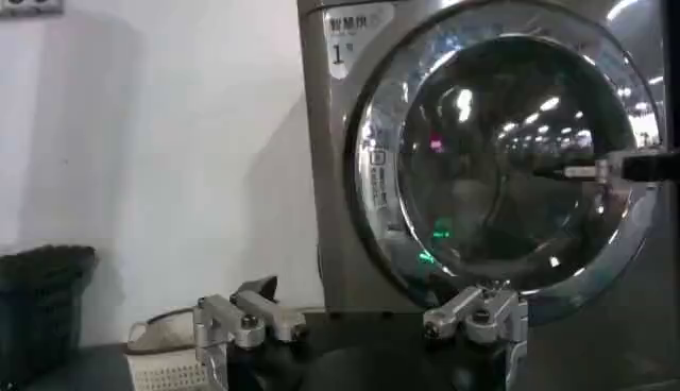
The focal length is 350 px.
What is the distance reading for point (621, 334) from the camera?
657 mm

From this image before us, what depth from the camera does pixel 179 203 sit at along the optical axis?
1.36 meters

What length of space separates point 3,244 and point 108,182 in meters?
0.48

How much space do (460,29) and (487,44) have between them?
0.173 feet

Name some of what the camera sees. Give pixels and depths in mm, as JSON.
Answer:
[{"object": "door", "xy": [510, 160], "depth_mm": 644}]

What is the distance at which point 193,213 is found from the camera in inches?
53.74

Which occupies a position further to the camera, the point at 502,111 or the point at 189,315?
the point at 189,315

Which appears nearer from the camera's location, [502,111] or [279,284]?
[502,111]

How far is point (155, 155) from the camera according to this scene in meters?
1.36

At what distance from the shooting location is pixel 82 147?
4.438 feet

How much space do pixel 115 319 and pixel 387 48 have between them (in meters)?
1.46

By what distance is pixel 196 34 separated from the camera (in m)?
1.34

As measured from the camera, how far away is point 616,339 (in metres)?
0.66

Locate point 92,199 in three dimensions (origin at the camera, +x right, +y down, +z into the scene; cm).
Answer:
(-97.0, -0.3, 136.1)

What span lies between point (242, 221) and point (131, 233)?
444 millimetres

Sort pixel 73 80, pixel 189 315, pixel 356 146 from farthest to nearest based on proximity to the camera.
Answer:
pixel 73 80
pixel 189 315
pixel 356 146

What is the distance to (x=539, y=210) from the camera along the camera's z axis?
0.64m

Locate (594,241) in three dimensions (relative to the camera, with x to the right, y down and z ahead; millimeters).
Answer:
(452, 74, 620)
